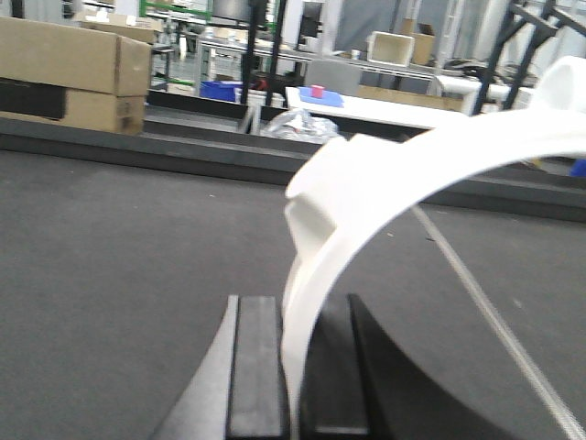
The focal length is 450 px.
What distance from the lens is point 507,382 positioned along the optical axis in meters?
0.588

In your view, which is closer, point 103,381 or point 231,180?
point 103,381

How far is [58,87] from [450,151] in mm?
1126

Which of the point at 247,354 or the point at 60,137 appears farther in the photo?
the point at 60,137

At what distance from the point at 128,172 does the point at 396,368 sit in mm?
1053

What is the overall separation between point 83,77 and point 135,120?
204 mm

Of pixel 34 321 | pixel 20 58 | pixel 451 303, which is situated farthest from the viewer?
pixel 20 58

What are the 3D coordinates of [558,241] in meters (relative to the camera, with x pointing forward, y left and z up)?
(1.009, -0.587, -0.080)

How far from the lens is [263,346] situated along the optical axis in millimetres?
89

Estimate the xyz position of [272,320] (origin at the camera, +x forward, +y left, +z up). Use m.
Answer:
(0.097, 0.004, -0.025)

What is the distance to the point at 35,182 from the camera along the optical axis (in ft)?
3.046

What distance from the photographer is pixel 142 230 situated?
32.10 inches

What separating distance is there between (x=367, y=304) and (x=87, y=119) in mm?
777

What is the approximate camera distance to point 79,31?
38.13 inches

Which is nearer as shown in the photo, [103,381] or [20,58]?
[103,381]

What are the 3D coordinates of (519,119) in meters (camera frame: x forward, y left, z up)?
(0.089, -0.044, 0.017)

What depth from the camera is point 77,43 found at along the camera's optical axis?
99.6 cm

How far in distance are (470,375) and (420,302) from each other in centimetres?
15.5

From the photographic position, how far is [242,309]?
0.101 meters

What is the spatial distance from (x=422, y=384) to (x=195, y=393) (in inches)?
1.51

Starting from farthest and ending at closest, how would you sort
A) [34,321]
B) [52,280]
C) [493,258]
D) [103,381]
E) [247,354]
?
[493,258] → [52,280] → [34,321] → [103,381] → [247,354]

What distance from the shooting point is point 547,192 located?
1.126 m

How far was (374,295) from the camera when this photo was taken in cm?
72.8
